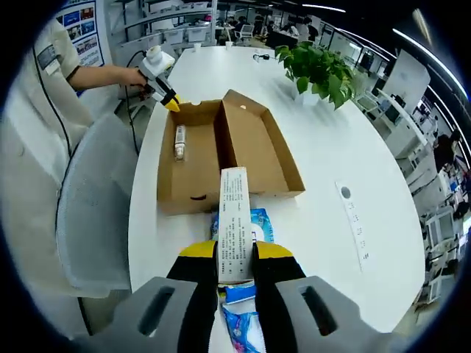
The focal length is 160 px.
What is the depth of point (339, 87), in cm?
40.7
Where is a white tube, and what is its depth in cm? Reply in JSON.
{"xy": [179, 142], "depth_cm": 38.9}
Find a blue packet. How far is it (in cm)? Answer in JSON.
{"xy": [259, 224], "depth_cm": 28.8}
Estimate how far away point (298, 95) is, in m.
0.589
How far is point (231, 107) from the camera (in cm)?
41.4
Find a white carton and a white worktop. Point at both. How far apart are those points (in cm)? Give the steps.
White carton: at (235, 220), depth ≈ 11.9 cm
White worktop: at (331, 147), depth ≈ 47.8 cm
Difference in the image plane ≈ 36.7 cm
Depth difference = 47.8 - 11.9 = 35.9 cm
Total distance = √(difference in the image plane² + depth difference²) = √(36.7² + 35.9²) = 51.3 cm
